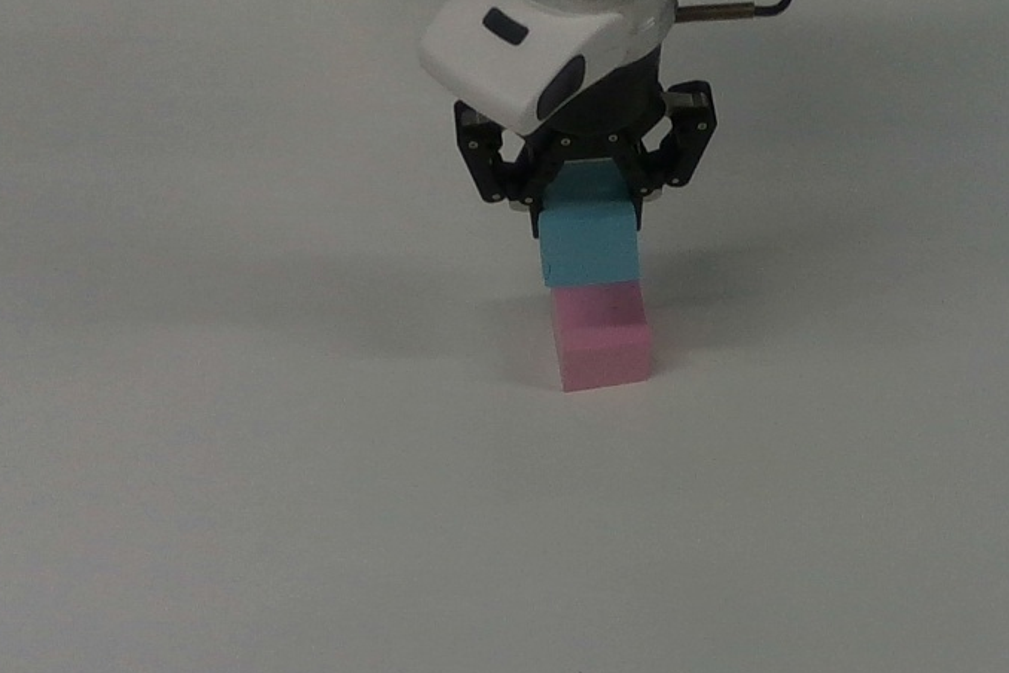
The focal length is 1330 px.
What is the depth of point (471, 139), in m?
0.696
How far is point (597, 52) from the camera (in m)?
0.593
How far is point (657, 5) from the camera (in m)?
0.596
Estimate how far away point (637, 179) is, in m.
0.747
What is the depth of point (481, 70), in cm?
58.1
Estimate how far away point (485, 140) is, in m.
0.705
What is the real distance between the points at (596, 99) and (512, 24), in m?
0.073
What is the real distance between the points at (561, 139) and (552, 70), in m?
0.117
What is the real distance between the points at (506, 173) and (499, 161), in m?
0.008
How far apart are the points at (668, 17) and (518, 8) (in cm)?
7.1
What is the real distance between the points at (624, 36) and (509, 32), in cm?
5.2
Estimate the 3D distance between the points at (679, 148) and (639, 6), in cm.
14.6
